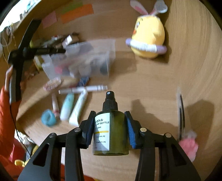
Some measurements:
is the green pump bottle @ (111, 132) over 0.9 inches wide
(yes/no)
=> yes
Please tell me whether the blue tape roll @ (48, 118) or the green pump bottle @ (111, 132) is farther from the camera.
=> the blue tape roll
